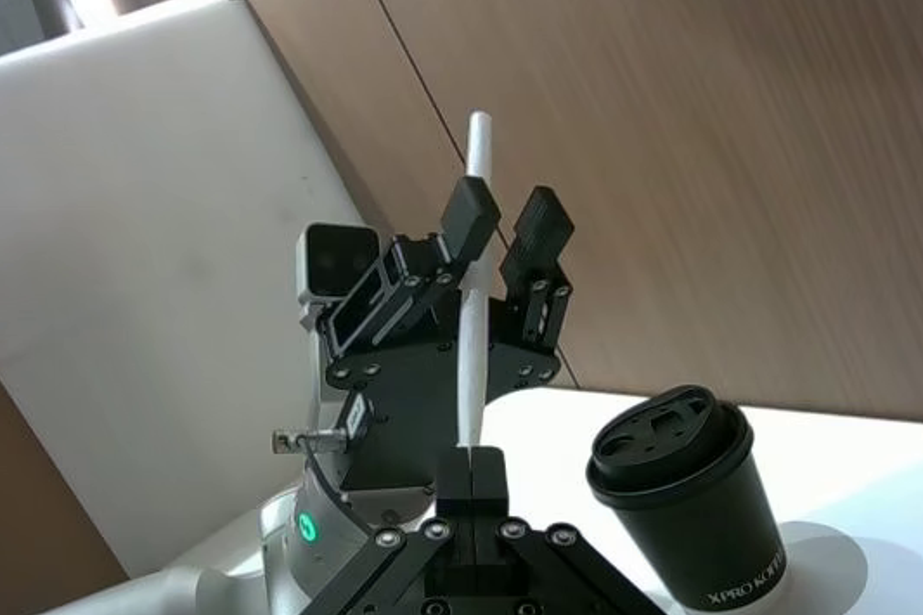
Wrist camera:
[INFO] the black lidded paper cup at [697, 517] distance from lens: 33.2 cm.
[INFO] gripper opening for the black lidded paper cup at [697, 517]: 7.2 cm.
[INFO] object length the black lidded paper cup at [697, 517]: 11.5 cm.
